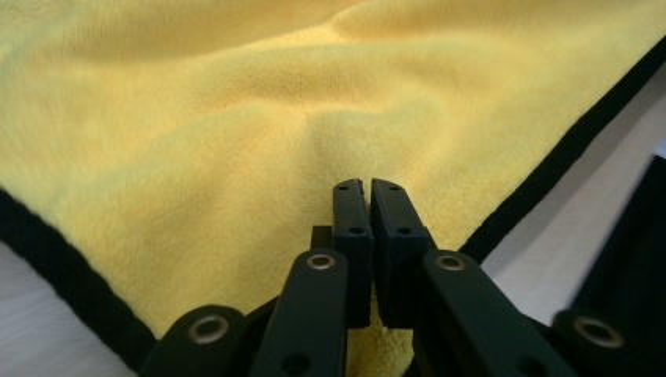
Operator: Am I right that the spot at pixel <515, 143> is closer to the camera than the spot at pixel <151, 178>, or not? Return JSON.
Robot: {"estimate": false}
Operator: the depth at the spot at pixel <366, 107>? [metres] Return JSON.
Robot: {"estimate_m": 0.163}
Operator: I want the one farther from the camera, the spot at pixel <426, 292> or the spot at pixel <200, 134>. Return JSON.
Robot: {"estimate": "spot at pixel <200, 134>"}
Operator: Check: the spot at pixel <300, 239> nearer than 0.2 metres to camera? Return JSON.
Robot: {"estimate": true}
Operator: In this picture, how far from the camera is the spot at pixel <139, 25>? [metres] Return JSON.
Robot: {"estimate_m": 0.163}
